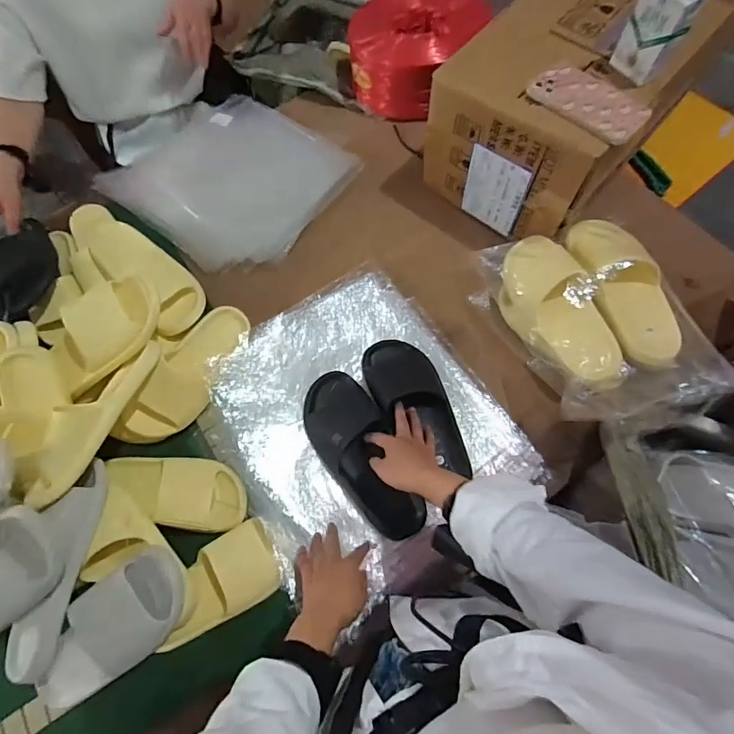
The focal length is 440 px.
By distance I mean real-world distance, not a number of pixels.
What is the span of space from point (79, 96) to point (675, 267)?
1233 millimetres

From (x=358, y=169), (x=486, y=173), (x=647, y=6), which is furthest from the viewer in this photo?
(x=358, y=169)

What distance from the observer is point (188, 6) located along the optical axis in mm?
812

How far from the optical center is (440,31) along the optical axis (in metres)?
0.861

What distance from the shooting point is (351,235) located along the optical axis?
853mm

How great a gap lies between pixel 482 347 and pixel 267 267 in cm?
40.8

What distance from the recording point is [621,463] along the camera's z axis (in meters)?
0.585

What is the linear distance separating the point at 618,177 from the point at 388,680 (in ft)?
3.020

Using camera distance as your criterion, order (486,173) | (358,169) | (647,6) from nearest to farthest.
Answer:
(647,6) → (486,173) → (358,169)

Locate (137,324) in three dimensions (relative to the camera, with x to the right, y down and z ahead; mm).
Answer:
(-343, -64, 645)

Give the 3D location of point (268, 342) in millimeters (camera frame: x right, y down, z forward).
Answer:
(-166, -41, 731)

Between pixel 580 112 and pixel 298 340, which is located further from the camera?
pixel 298 340

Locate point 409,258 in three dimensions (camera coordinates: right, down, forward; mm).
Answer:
(81, -216, 874)

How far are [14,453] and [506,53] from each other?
35.89 inches

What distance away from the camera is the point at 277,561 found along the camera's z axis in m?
0.612

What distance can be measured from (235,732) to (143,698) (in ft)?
1.126

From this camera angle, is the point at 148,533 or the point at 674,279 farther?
the point at 674,279

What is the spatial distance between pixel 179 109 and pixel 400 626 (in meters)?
1.123

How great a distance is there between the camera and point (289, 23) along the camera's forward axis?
1123 millimetres

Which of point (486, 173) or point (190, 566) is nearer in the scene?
point (190, 566)

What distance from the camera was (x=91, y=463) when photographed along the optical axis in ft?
1.935

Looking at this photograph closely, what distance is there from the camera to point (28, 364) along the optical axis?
0.623 meters

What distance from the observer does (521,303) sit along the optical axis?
2.294ft
